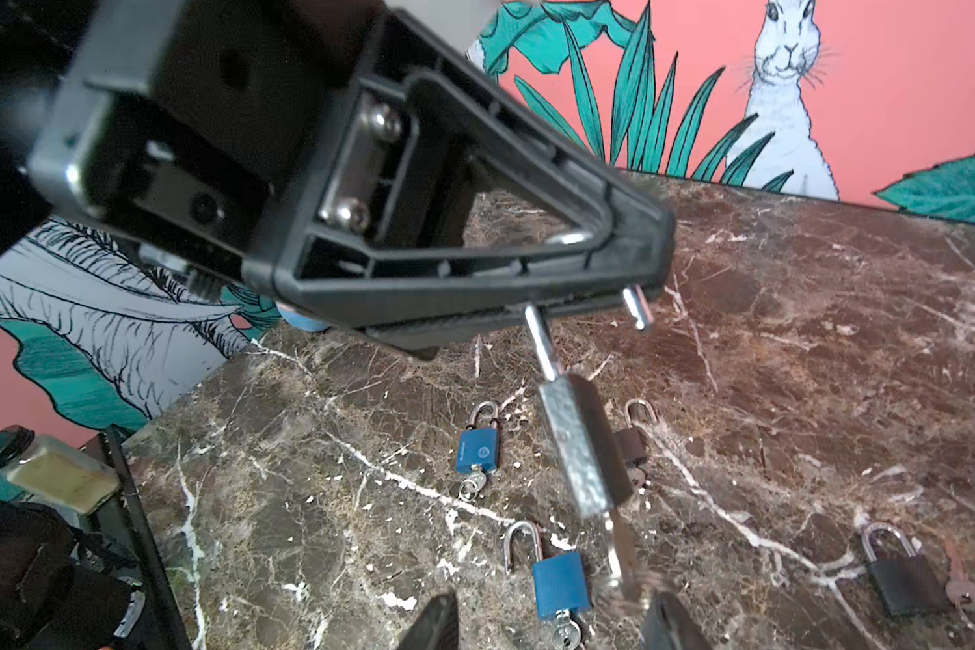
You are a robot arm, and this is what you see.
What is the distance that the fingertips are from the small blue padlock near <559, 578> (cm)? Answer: Approximately 23.2 cm.
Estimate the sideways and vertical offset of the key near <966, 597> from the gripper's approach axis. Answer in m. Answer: 0.247 m right, 0.140 m down.
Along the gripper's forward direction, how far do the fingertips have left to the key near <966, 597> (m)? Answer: Approximately 0.107 m.
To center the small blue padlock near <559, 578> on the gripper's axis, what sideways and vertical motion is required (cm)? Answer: 1.1 cm right, 17.6 cm down.
